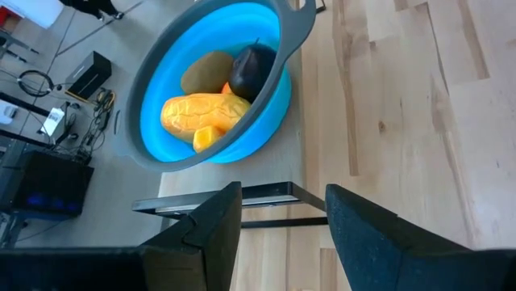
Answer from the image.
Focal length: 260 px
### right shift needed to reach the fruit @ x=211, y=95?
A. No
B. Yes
A. No

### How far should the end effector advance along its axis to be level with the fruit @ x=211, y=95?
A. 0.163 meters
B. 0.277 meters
A. 0.163 meters

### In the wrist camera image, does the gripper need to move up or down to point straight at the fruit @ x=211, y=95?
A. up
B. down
A. up

